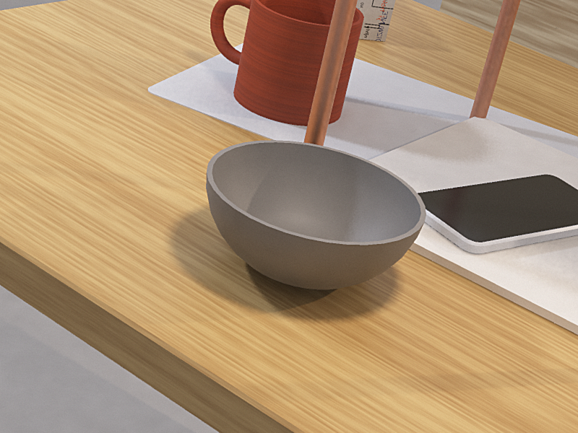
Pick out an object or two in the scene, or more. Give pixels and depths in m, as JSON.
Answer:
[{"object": "mug", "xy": [284, 56], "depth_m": 0.895}, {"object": "phone", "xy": [503, 213], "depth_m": 0.820}]

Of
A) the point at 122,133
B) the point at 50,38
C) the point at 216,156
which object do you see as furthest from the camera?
the point at 50,38

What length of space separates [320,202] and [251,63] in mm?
181

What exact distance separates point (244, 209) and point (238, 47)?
31.6 cm

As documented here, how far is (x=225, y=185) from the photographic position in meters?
0.739

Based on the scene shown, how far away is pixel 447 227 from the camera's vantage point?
2.581ft

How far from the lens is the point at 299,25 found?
883 millimetres

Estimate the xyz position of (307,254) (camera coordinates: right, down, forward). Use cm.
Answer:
(1.0, 2.0, 66.4)

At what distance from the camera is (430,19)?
1220 millimetres

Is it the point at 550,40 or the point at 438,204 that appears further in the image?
the point at 550,40

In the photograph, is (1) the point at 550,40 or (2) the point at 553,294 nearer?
(2) the point at 553,294

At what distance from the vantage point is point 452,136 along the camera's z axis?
945 millimetres

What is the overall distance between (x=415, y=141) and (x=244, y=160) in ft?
0.680

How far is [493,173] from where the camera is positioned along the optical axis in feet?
2.944

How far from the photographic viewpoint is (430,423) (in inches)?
24.36

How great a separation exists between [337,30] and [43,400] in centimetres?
142.5

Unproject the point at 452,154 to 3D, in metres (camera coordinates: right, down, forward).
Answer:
(0.116, -0.044, 0.913)

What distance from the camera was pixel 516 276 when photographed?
2.503ft
